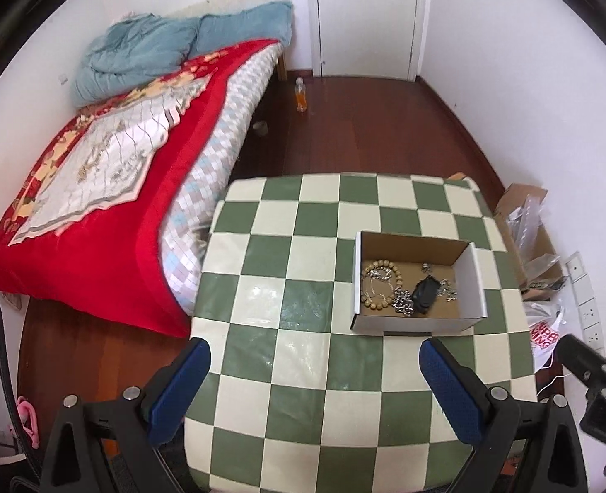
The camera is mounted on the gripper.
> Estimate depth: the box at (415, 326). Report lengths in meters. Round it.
0.29 m.
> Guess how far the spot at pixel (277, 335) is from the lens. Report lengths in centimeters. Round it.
34 cm.
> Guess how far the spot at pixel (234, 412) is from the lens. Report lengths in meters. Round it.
0.28 m.
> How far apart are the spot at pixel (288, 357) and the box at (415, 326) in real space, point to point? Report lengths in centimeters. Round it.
18 cm.
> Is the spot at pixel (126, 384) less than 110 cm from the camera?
Yes.
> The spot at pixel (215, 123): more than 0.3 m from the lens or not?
Yes.
